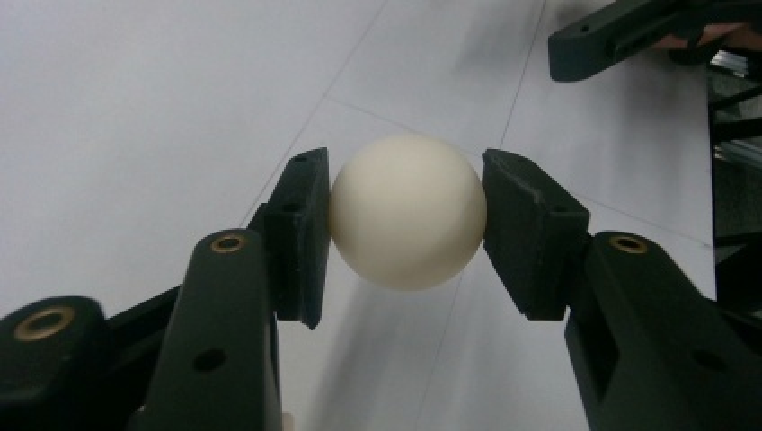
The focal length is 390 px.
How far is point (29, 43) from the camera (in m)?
0.193
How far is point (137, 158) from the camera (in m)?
0.169
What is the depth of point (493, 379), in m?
0.143
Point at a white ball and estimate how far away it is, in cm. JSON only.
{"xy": [408, 202], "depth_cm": 7.7}
